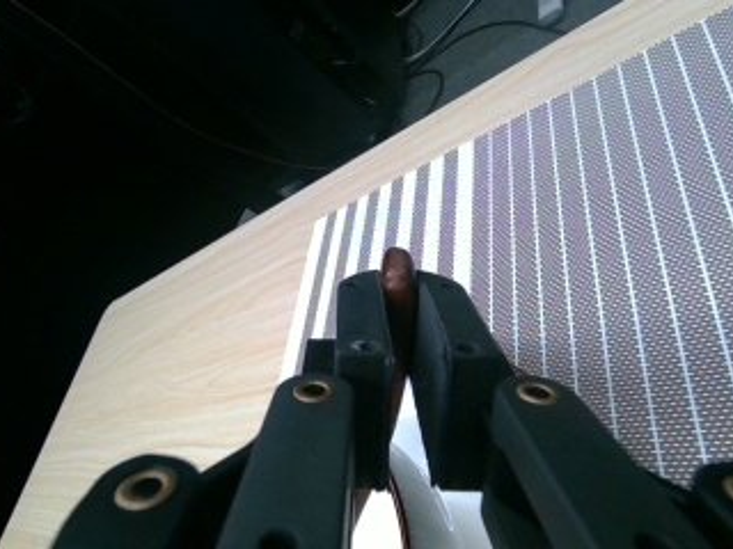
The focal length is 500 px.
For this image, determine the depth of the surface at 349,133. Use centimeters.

around 169.1 cm

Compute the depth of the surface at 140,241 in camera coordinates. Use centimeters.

around 146.1 cm

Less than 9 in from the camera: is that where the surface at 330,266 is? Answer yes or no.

no

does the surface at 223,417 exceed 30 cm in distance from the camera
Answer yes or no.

yes

